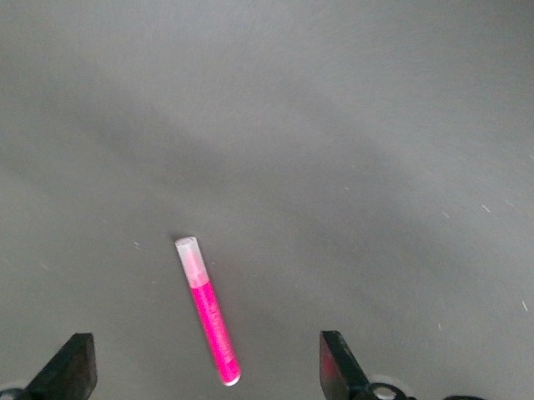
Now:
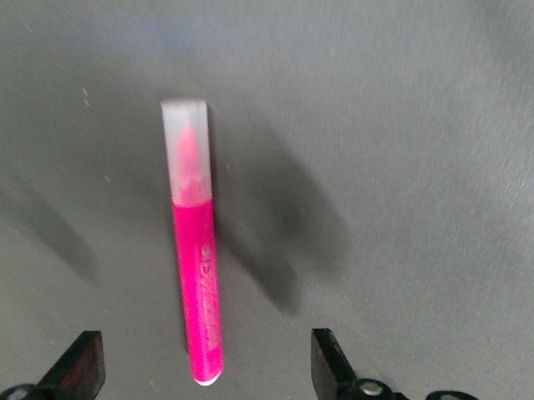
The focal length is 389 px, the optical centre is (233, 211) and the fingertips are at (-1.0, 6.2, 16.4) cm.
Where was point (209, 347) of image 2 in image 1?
[227, 360]
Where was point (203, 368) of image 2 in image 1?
[228, 373]
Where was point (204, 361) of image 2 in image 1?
[227, 369]
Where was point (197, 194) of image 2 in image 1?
[201, 280]
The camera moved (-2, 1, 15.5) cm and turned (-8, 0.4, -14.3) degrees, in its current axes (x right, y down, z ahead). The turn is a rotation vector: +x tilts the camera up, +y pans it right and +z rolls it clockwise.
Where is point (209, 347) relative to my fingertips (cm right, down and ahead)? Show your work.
Same point in image 1: (227, 360)
Lens distortion: small
Without the rotation = (227, 360) rotated by (8, -0.4, 14.3) degrees = (196, 295)
Shift in y = 295 - 347 = -52 px
Pixels from centre = 295 - 211 = 84 px
Depth = (focal length · move down - pixels from centre · move ahead) / shift = (389 · 1 - 84 · 15.5) / (-52) = (389 - 1302) / (-52) = -913 / (-52) = 17.6 cm
Right of the camera = (x - centre x) · depth / focal length = (209 - 233) · 17.6 / 389 = -1.1 cm
Down from the camera = (y - centre y) · depth / focal length = (347 - 211) · 17.6 / 389 = 6.2 cm
Offset = (right, down, depth) - fingertips = (-1.1, 6.2, 17.6) - (-1.0, 6.2, 16.4) = (-0.1, 0.0, 1.2) cm
Between the fingers? maybe
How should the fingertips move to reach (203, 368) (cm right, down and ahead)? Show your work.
Same point in image 1: (228, 373)
Lens distortion: small
Without the rotation = (228, 373) rotated by (8, -0.4, 14.3) degrees = (194, 307)
Shift in y = 307 - 368 = -61 px
Pixels from centre = 307 - 211 = 96 px
Depth = (focal length · move down - pixels from centre · move ahead) / shift = (389 · 1 - 96 · 15.5) / (-61) = (389 - 1488) / (-61) = -1099 / (-61) = 18.0 cm
Right of the camera = (x - centre x) · depth / focal length = (203 - 233) · 18.0 / 389 = -1.4 cm
Down from the camera = (y - centre y) · depth / focal length = (368 - 211) · 18.0 / 389 = 7.3 cm
Offset = (right, down, depth) - fingertips = (-1.4, 7.3, 18.0) - (-1.0, 6.2, 16.4) = (-0.4, 1.1, 1.6) cm
Between the fingers? maybe
